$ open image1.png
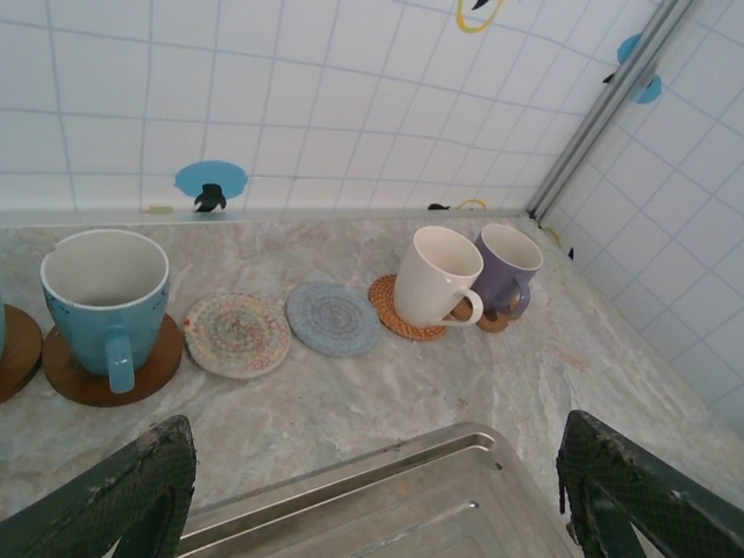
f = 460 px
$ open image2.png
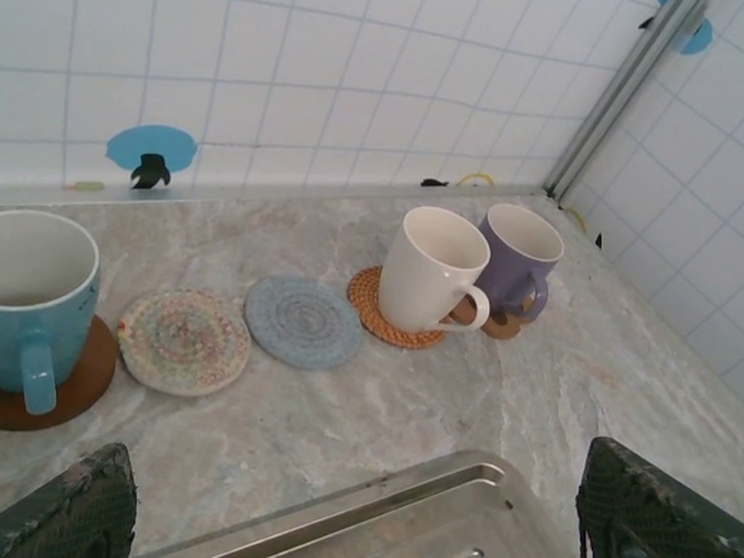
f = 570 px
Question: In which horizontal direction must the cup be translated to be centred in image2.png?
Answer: right

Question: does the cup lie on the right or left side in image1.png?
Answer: left

